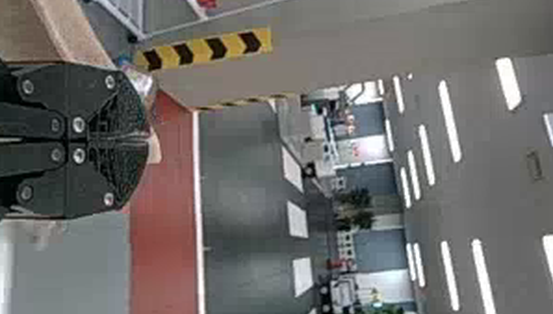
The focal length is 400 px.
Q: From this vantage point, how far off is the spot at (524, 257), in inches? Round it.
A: 159 in
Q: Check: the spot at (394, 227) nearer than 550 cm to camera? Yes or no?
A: no
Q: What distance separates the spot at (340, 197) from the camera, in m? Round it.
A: 13.20 m
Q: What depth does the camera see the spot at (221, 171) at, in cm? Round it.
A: 363 cm
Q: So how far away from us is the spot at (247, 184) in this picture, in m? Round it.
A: 4.39 m
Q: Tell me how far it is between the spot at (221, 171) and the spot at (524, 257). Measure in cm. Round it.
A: 315 cm
